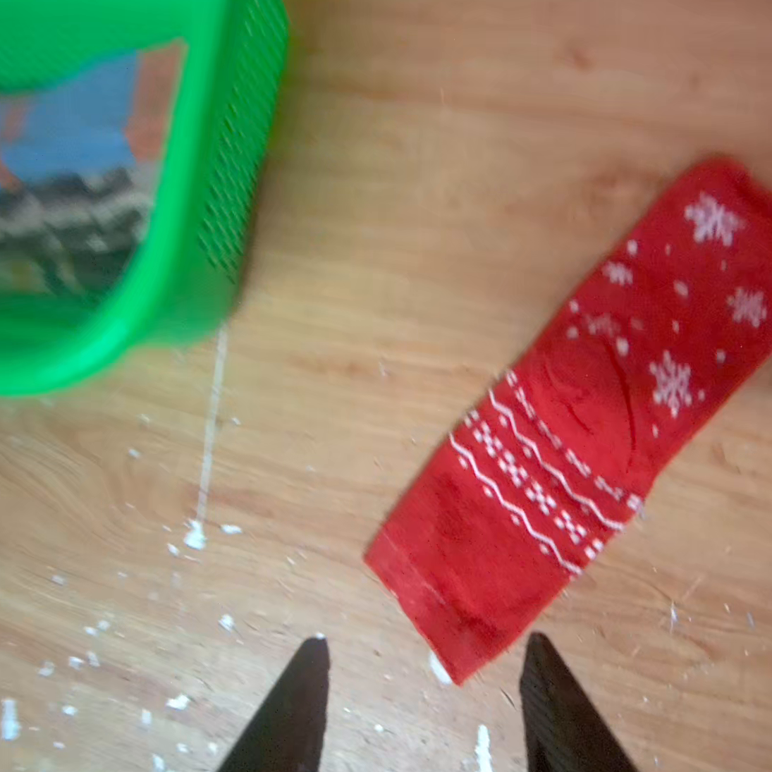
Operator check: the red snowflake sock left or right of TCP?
right
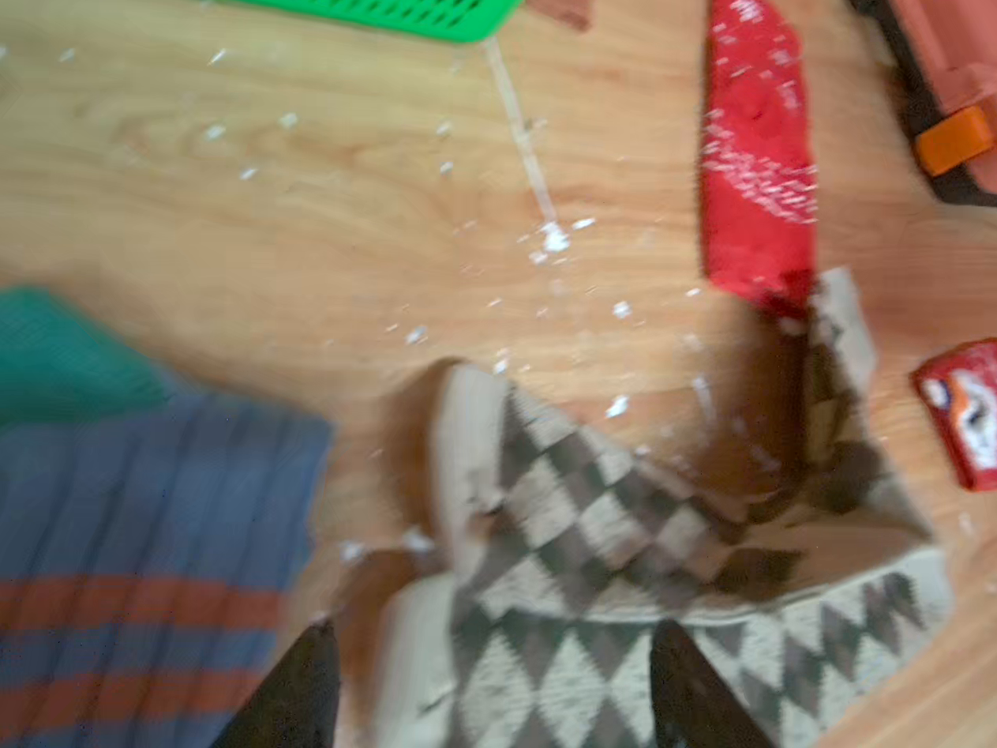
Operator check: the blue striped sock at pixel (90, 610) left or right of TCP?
left
